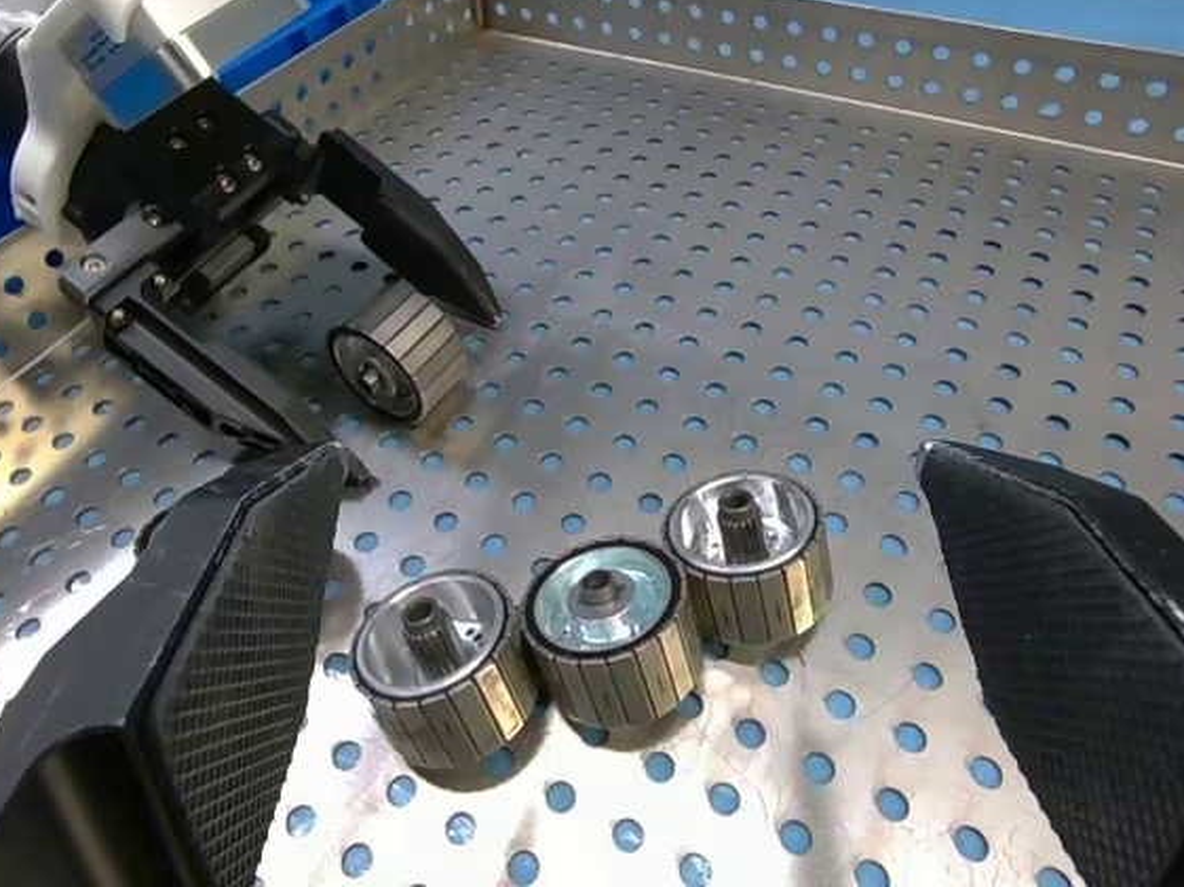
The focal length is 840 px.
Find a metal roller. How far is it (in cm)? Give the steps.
Pixel: (613, 638)
Edges: (588, 543), (634, 725)
Size in pixels = √((634 - 588)² + (725 - 543)²) = 188 px
Physical size ≈ 3.9 cm
Distance from the camera = focal length × physical size / size in pixels = 840 × 3.9 / 188 = 17.4 cm
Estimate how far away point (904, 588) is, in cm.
19.5
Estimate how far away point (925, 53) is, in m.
0.340
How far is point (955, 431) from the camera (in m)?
0.229
